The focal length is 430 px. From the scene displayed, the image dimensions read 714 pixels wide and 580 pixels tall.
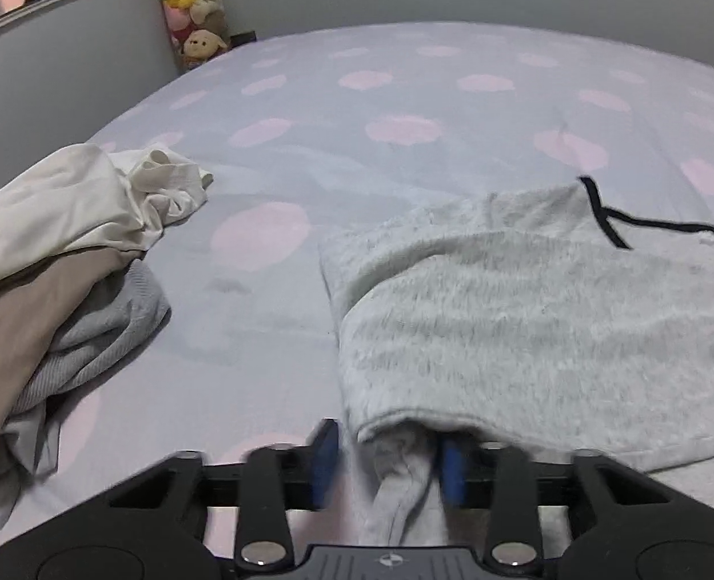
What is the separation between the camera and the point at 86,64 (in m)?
1.17

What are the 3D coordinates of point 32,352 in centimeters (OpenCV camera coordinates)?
(-17.4, 2.8, 17.6)

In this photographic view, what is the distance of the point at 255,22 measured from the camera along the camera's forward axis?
1582mm

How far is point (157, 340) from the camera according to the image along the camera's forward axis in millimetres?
224

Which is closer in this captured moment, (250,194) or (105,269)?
(105,269)

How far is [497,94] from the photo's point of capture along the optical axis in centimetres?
42.1

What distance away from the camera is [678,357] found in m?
0.16

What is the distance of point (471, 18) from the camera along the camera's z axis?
4.383ft

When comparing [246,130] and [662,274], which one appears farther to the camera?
[246,130]

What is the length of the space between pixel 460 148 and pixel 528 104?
0.14m

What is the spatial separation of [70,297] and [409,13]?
164.6 centimetres

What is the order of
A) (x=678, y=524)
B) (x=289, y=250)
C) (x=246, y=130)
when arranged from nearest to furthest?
(x=678, y=524) → (x=289, y=250) → (x=246, y=130)

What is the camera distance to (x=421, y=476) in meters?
0.13

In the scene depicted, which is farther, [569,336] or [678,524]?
[569,336]

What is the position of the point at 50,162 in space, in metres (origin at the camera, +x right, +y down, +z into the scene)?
(-0.256, -0.111, 0.274)

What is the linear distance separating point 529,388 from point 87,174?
0.35 metres

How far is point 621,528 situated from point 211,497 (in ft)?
0.29

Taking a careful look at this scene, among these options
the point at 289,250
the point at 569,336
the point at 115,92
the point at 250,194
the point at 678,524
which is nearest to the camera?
the point at 678,524

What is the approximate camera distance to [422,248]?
21.0cm

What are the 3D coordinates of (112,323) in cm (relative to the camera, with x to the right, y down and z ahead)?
(-13.8, 1.6, 21.1)

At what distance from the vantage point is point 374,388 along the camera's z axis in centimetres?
14.0

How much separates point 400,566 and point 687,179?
15.26 inches

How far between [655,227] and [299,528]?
0.919 ft
